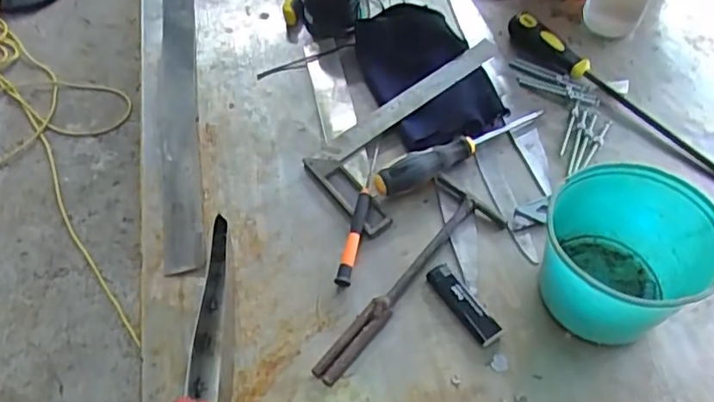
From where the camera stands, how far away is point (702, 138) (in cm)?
67.4

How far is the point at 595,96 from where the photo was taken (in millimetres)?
700

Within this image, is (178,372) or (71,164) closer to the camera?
(178,372)

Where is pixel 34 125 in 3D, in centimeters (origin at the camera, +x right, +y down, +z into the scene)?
(-81.5, -19.1, 163.8)

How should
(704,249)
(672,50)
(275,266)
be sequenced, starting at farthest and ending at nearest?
(672,50), (275,266), (704,249)

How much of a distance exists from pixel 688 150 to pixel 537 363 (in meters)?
0.306

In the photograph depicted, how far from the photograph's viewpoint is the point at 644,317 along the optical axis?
0.474m

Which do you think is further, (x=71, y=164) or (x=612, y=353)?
(x=71, y=164)

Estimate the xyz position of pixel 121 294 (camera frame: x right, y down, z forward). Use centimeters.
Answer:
(-50.3, 20.0, 138.5)

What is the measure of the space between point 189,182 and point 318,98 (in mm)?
172

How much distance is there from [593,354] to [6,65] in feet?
5.585

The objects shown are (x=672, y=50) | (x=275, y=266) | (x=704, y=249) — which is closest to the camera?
(x=704, y=249)

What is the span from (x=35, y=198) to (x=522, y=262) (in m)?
1.310

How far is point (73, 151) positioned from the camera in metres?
1.612

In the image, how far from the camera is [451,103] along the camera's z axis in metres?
0.684

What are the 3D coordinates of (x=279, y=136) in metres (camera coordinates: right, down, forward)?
(-0.082, -0.068, 0.684)

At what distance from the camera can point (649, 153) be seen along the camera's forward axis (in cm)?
66.3

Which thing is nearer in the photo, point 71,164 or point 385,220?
point 385,220

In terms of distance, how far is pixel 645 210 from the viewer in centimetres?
54.7

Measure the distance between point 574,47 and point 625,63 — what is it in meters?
0.061

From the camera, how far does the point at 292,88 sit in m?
0.710

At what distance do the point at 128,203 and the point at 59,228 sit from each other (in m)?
0.165

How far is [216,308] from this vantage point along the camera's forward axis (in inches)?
22.09
